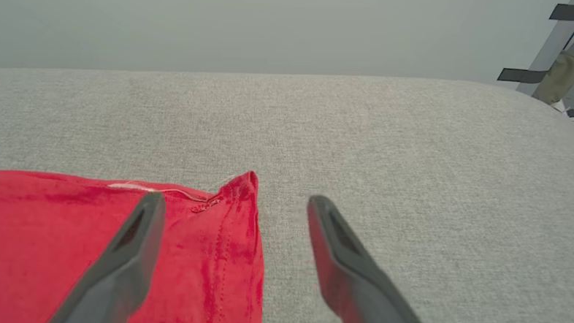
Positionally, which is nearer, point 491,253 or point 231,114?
point 491,253

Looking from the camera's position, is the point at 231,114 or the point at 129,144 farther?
the point at 231,114

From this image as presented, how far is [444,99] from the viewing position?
333 millimetres

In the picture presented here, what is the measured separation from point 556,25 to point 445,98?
30.9cm

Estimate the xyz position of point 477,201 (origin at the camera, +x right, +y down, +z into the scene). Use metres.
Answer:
(0.110, 0.024, 0.231)

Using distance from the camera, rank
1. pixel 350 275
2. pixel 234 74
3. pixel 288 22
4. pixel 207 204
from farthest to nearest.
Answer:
1. pixel 288 22
2. pixel 234 74
3. pixel 207 204
4. pixel 350 275

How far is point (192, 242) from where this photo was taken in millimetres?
168

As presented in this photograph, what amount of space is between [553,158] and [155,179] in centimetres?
27.5

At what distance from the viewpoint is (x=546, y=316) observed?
0.590 ft

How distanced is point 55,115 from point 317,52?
0.337 meters

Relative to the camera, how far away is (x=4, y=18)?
0.389 meters

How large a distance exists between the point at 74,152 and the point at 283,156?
0.132m

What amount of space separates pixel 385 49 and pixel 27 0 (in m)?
0.450

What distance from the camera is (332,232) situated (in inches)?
3.58

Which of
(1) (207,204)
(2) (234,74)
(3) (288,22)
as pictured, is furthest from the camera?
(3) (288,22)

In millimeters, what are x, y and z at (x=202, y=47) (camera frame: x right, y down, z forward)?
(-107, -144, 448)

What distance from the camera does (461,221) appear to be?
0.215 metres

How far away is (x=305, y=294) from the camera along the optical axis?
164 mm

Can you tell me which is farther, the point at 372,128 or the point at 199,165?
the point at 372,128

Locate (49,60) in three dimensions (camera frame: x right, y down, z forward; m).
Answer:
(-0.312, -0.136, 0.430)

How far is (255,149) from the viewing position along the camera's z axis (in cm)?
23.5

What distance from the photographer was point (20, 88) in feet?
0.835

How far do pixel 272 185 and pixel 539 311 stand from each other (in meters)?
0.138
